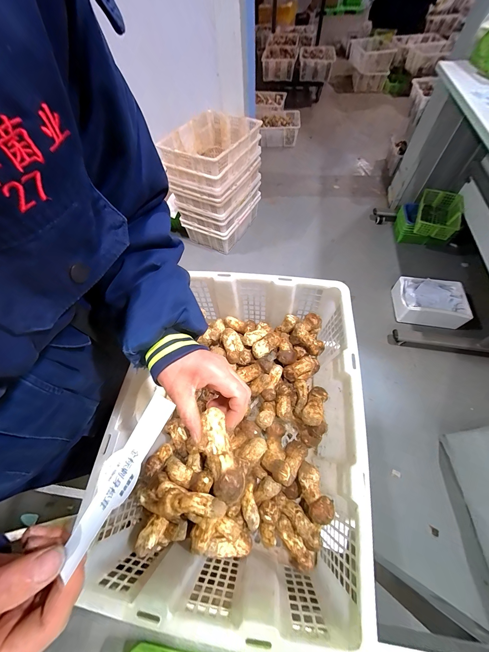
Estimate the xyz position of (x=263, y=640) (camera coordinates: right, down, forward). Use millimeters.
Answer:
(19, 322, 247)

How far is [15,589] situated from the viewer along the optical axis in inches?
5.65

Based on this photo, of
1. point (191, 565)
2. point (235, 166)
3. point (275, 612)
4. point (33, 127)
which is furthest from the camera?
point (235, 166)

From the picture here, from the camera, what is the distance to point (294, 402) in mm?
480

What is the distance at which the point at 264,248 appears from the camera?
174.8 cm

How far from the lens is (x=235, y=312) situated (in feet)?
1.817

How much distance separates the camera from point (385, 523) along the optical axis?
89.1cm

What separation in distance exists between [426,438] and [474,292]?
115.0cm

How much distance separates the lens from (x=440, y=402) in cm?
98.9

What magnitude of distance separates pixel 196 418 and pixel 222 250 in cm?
142.0

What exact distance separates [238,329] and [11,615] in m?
0.449

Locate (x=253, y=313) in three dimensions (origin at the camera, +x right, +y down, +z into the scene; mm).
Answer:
(21, -29, 562)

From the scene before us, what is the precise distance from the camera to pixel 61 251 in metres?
0.158

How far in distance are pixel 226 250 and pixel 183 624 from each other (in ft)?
4.922

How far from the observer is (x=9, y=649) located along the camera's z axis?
142 millimetres

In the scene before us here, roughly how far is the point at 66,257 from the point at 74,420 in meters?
0.290

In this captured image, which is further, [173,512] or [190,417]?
[173,512]

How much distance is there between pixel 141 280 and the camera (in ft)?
0.867

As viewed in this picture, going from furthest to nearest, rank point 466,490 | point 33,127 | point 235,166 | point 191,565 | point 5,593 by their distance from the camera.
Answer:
point 235,166 → point 466,490 → point 191,565 → point 5,593 → point 33,127

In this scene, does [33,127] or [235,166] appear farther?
[235,166]

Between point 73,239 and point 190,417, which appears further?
point 190,417

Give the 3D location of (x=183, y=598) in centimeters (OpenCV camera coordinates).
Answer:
(-7.3, 32.8, 29.0)

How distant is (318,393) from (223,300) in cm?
26.5
